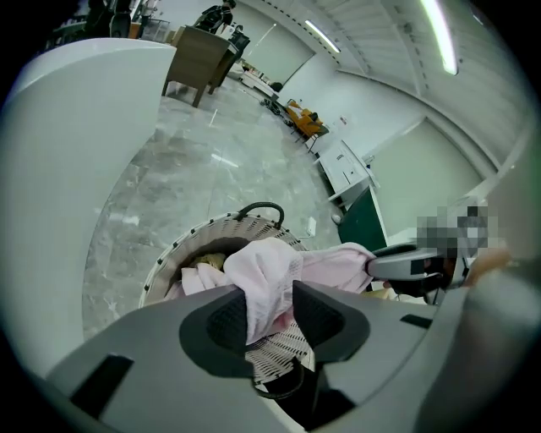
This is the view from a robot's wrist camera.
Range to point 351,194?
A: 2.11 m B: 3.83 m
A
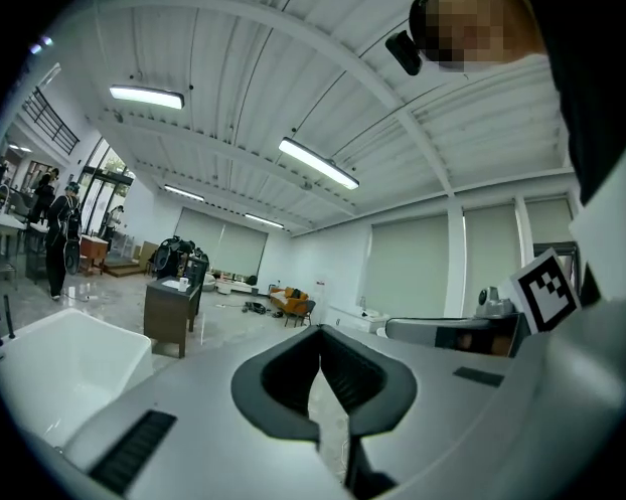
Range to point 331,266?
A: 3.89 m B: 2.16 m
A
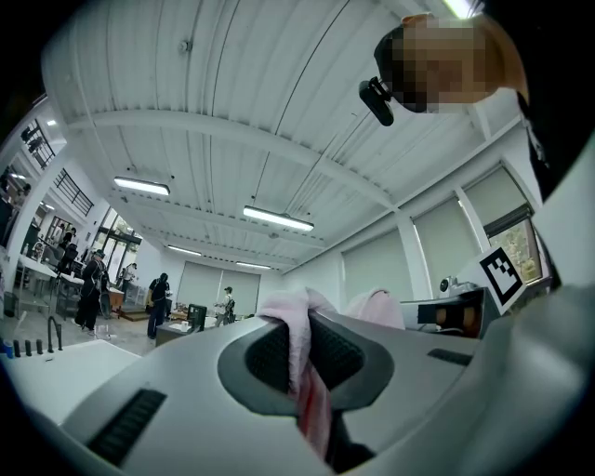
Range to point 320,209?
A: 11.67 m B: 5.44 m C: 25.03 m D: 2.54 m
D
